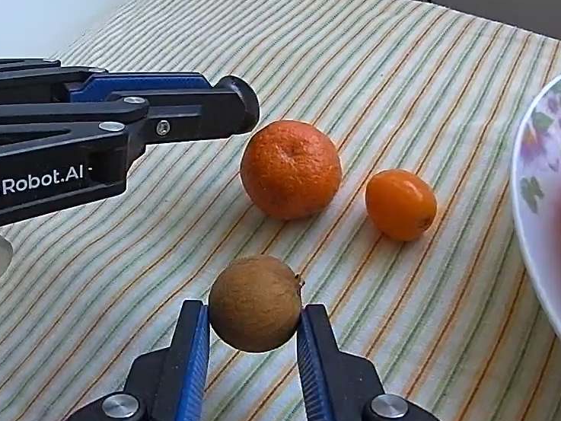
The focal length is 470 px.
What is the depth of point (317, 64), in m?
0.25
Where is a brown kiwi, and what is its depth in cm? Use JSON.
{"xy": [256, 302], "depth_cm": 11.2}
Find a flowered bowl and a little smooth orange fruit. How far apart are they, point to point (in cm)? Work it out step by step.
Flowered bowl: pixel (542, 145), depth ≈ 14.5 cm
Little smooth orange fruit: pixel (401, 205), depth ≈ 15.9 cm
Offset across the image ≈ 5.7 cm
Depth offset = 15.9 − 14.5 = 1.4 cm
Total distance = √(offset across the image² + depth offset²) = √(5.7² + 1.4²) = 5.9 cm
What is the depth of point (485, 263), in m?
0.15
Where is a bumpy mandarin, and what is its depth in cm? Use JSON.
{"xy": [291, 169], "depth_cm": 17.0}
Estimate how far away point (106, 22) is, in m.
0.38
